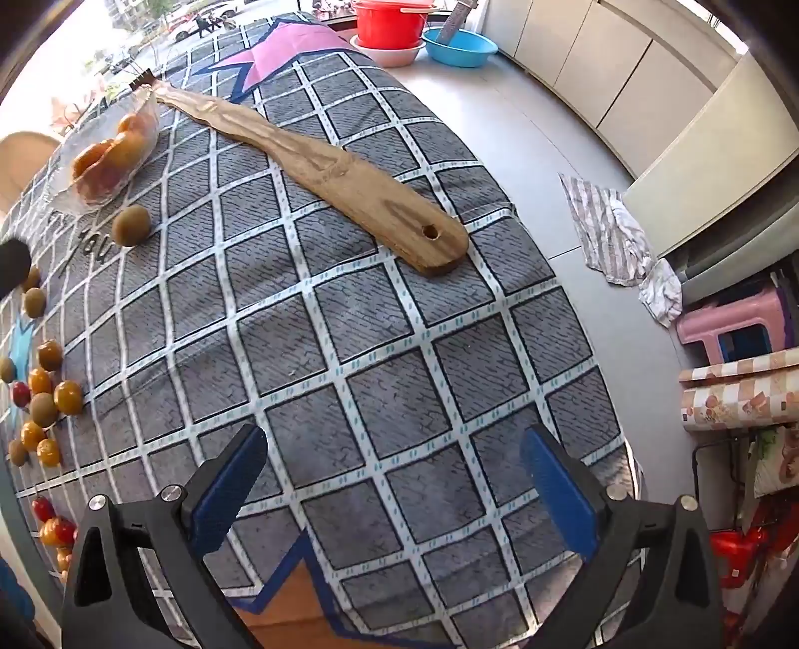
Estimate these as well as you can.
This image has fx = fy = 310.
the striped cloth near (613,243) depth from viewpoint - 715 mm
